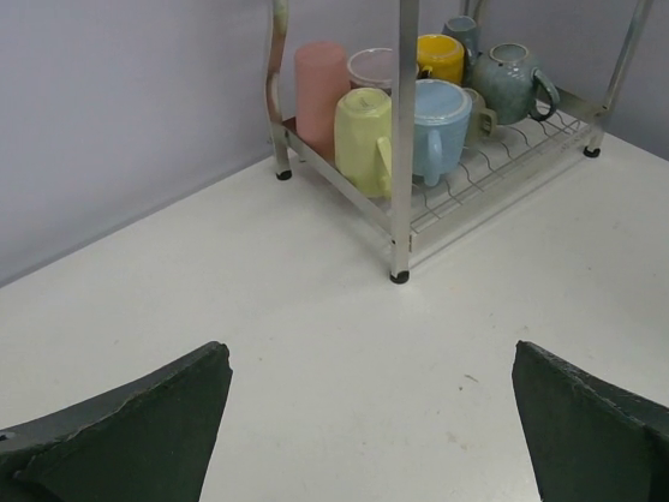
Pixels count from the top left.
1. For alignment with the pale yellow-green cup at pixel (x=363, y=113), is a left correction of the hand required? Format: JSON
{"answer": true}
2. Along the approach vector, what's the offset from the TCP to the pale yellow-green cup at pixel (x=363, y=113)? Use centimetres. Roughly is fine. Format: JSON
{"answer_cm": 40}
